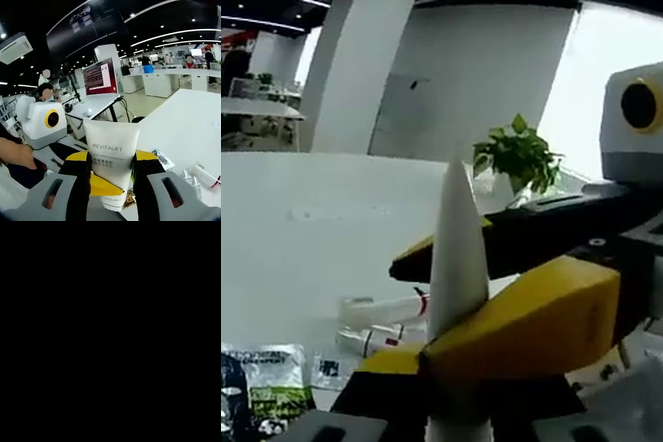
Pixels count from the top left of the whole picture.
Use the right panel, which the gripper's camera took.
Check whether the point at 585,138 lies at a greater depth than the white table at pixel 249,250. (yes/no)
yes
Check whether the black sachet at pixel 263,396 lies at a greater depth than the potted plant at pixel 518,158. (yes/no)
no
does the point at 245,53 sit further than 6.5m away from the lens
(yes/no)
no
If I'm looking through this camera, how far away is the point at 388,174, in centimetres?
114.6cm
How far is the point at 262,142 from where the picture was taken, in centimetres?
348.0cm
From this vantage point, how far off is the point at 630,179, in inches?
5.0in
